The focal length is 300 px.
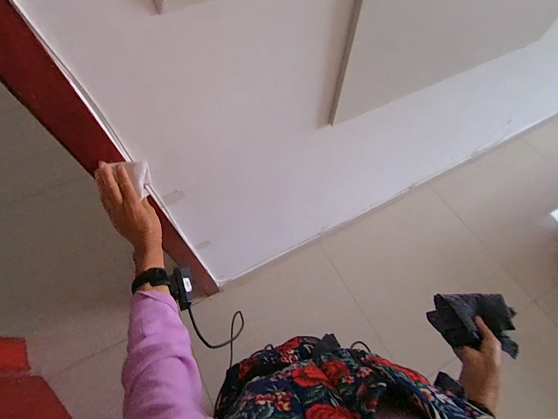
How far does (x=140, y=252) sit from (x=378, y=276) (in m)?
1.324

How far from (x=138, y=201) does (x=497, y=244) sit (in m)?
1.900

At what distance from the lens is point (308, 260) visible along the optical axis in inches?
61.33

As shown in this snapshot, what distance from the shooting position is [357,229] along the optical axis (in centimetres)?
162.6

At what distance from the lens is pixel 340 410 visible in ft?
0.879

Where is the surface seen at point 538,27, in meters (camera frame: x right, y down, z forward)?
(0.839, -0.587, 0.963)

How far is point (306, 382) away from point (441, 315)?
1.312 ft

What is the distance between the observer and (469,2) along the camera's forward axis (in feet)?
3.776

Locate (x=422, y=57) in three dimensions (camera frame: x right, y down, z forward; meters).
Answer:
(0.694, -0.737, 1.442)

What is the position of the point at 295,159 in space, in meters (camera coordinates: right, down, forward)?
(0.081, -0.253, 1.501)

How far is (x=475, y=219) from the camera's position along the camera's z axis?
178.8cm

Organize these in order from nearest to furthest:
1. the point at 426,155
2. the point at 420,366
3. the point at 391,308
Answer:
the point at 420,366
the point at 391,308
the point at 426,155

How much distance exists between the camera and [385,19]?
56.92 inches

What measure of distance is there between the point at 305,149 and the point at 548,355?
59.98 inches

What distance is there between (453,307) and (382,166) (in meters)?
1.156

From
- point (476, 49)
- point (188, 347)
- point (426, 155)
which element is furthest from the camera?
point (426, 155)

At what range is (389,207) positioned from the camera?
167.3 cm

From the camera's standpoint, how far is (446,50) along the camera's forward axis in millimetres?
1379

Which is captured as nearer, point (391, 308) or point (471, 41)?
point (471, 41)

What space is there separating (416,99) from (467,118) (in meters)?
0.369

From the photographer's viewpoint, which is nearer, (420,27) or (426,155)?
(420,27)

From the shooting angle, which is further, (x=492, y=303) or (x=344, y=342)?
(x=344, y=342)

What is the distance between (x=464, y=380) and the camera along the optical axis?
501 mm
